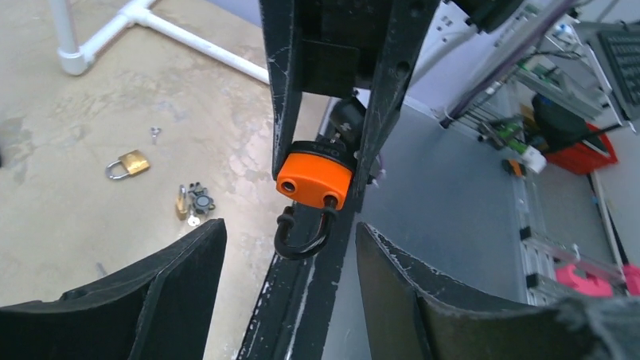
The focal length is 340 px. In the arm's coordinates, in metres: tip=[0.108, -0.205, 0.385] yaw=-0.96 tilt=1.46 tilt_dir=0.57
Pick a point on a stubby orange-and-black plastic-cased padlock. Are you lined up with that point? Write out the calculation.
Stubby orange-and-black plastic-cased padlock: pixel (320, 165)
Where the gripper would land if it went straight down: (203, 348)
Gap right in the image: about 0.025 m
Gap up in the image: about 0.055 m
Image right, in the arm's axes = (cos(yaw), sin(yaw)) = (cos(-0.96), sin(-0.96)) = (0.574, -0.819)
Image up, in the arm's axes = (-sin(yaw), cos(yaw)) = (0.819, 0.574)
Move = gap right * image right + gap up * image up = 0.025 * (0.574, -0.819) + 0.055 * (0.819, 0.574) = (0.059, 0.011) m
Target = tip + move = (0.108, -0.205) + (0.059, 0.011) = (0.167, -0.194) m
Distance to move = sqrt(0.059^2 + 0.011^2) = 0.060 m
Lined up (within 0.02 m)? 0.060 >= 0.02, so no
